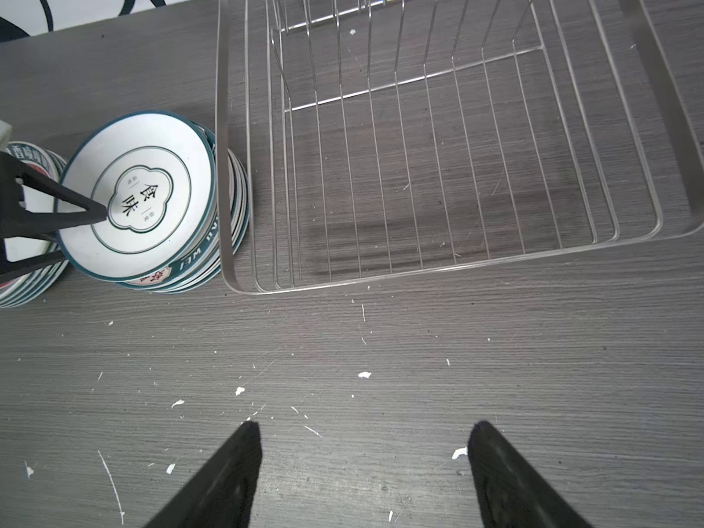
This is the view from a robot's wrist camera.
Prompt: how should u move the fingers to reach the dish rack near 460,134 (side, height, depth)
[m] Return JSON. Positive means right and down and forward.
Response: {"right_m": 0.106, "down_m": -0.064, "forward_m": 0.283}

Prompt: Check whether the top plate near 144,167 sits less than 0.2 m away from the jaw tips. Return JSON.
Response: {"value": false}

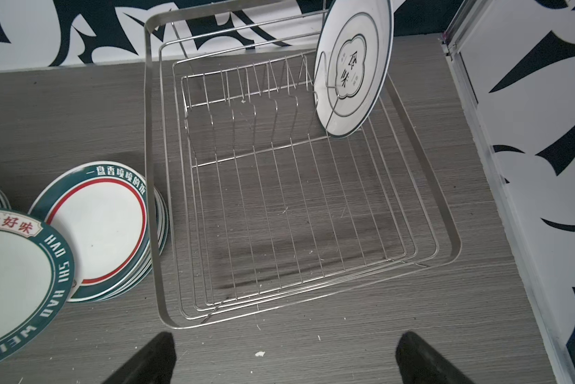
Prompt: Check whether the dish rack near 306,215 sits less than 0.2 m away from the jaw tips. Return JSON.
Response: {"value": false}

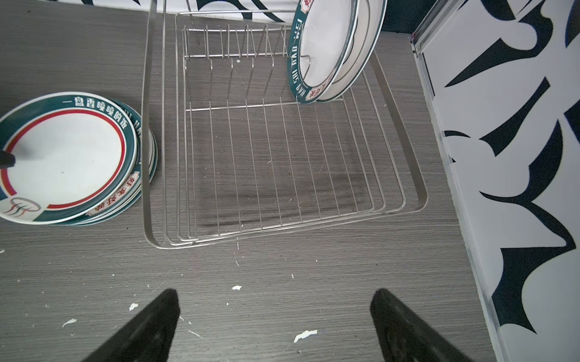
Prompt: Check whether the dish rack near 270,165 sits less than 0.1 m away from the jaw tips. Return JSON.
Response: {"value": false}

